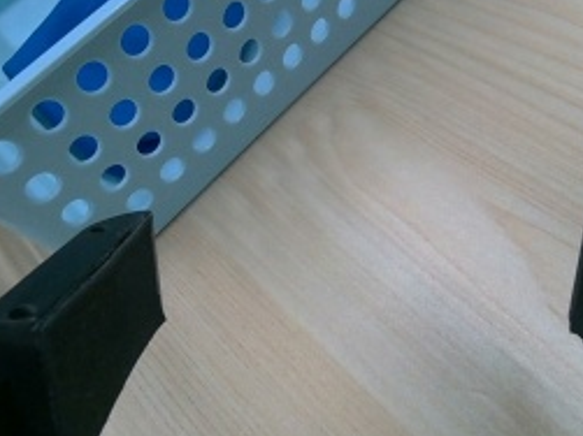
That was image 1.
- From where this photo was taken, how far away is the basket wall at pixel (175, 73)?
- 15.1 cm
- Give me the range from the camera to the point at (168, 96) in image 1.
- 15.4 cm
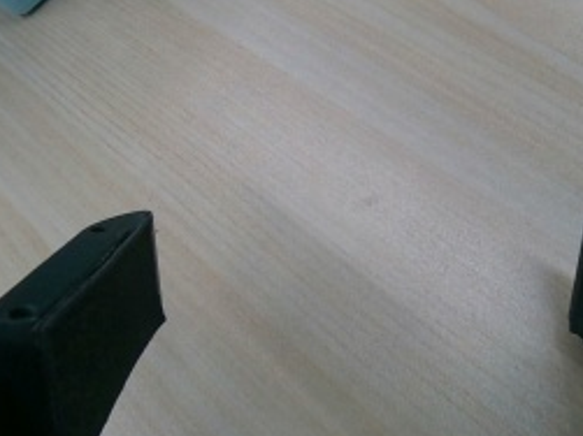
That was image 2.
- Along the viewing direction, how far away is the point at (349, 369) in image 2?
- 11.2 cm
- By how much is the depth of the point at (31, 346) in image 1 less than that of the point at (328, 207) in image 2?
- 6.6 cm
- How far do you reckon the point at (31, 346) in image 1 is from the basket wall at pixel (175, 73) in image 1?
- 10.6 cm
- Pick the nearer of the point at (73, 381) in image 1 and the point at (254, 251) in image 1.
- the point at (73, 381) in image 1
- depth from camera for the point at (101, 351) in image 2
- 7.7 cm
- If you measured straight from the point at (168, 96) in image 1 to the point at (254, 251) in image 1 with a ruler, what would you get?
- 5.9 cm
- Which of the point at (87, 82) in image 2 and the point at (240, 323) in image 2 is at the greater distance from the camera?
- the point at (87, 82) in image 2
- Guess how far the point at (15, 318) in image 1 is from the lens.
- 6.3 cm
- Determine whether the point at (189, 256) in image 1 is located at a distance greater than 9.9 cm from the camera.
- yes
